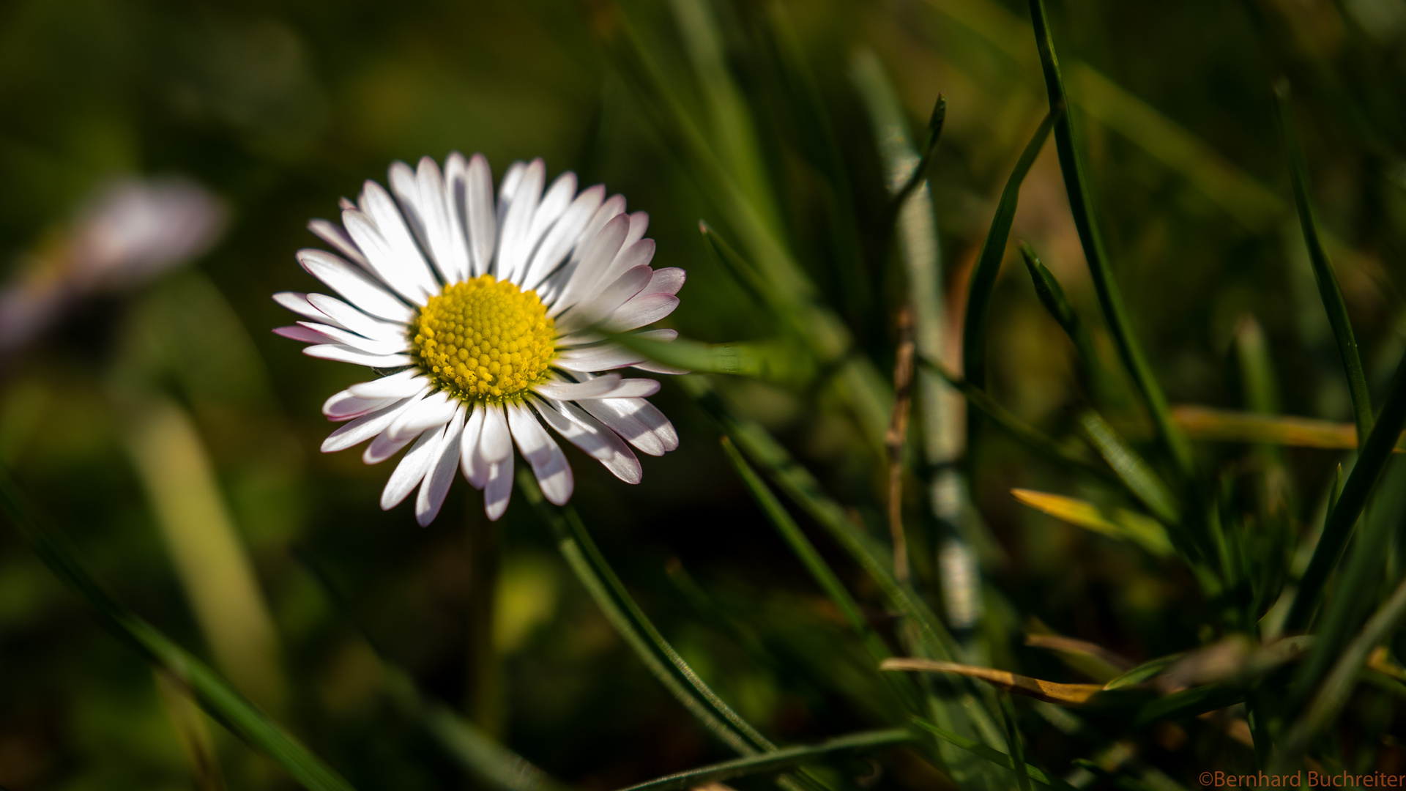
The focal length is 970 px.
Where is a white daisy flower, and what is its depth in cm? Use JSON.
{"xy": [488, 328], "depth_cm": 5.2}
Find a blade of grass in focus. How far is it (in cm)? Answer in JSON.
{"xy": [1325, 269], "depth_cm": 4.9}
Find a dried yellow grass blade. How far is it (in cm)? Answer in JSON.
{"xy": [1002, 679], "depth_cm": 5.0}
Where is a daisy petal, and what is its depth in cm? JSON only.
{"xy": [521, 221], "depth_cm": 5.9}
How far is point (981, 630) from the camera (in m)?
0.058
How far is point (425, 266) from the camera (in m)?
0.058
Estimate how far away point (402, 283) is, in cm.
5.6
